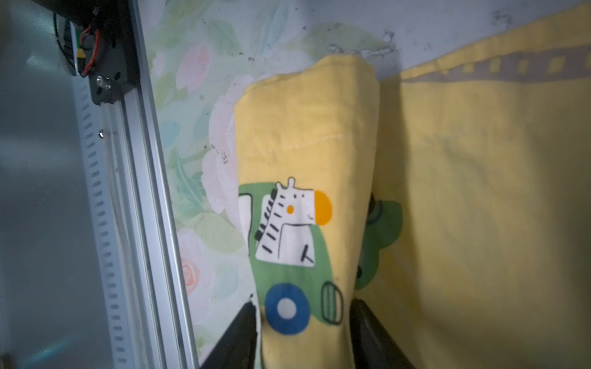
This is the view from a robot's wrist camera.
What's the 3D distance the pillowcase at 307,128 to pixel 387,104?
In the real scene, the pillowcase at 307,128 and pixel 387,104 are separated by 0.055 m, point to point.

Is the pillowcase at 307,128 more remote from the camera than pixel 387,104? Return a boolean.
False

Is it pixel 476,320 or pixel 216,48 that's closer to the camera?
In the comparison between pixel 476,320 and pixel 216,48, the closer to the camera is pixel 476,320.

When you look at this photo, can you tell me which of the two, pixel 286,164 or pixel 154,112, is positioned farther away from the camera that took it?
Of pixel 286,164 and pixel 154,112, the one with the larger depth is pixel 154,112.

Work out which of pixel 237,261 and pixel 399,291 is closer to the camera.
In the comparison between pixel 237,261 and pixel 399,291, the closer to the camera is pixel 399,291.

How far would I have to move to get from pixel 476,320 to pixel 216,48 in a straight line?
Pixel 216,48 lies at a distance from pixel 476,320 of about 0.236 m.

